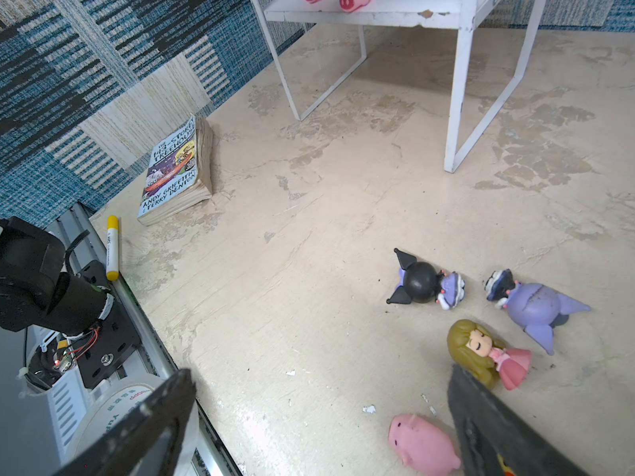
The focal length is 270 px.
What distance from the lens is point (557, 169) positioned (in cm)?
29.8

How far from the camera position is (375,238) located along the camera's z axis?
12.60 inches

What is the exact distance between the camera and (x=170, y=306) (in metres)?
0.36

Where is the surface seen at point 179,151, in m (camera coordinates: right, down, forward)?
(-0.259, -0.152, 0.506)

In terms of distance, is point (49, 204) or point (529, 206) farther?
point (49, 204)

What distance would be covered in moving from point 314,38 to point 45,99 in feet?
1.85

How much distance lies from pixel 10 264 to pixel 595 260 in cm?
54.7

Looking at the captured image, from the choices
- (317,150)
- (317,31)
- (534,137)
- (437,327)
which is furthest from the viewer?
(317,31)

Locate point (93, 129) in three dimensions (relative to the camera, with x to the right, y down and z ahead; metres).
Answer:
(-0.451, -0.205, 0.545)

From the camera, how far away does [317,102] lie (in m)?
0.51

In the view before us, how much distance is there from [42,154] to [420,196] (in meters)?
0.68

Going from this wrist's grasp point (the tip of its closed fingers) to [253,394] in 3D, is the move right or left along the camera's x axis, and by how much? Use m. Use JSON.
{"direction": "left", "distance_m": 0.064}

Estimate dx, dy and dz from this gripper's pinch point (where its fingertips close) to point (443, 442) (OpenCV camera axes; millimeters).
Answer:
(90, 87, 97)

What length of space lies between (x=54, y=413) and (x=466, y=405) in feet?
1.48

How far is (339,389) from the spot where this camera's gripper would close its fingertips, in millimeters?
176

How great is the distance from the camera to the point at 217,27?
0.62 m

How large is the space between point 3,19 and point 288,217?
53.1 cm

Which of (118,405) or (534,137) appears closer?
(118,405)

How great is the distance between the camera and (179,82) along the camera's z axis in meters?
0.61

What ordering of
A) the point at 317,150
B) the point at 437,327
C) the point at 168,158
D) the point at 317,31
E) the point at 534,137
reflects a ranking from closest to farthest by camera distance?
1. the point at 437,327
2. the point at 534,137
3. the point at 317,150
4. the point at 168,158
5. the point at 317,31

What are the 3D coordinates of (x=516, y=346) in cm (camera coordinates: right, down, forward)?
(16.8, 8.6, 22.6)

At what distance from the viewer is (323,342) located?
0.28m

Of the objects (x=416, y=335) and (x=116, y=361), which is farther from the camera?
(x=116, y=361)

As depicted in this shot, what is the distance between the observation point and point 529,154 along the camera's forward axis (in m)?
0.32

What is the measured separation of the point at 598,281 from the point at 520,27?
1.484 ft

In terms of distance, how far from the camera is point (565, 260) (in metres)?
0.25

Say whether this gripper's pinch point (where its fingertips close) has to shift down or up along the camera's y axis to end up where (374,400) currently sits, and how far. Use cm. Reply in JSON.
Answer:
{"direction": "down", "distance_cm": 8.4}
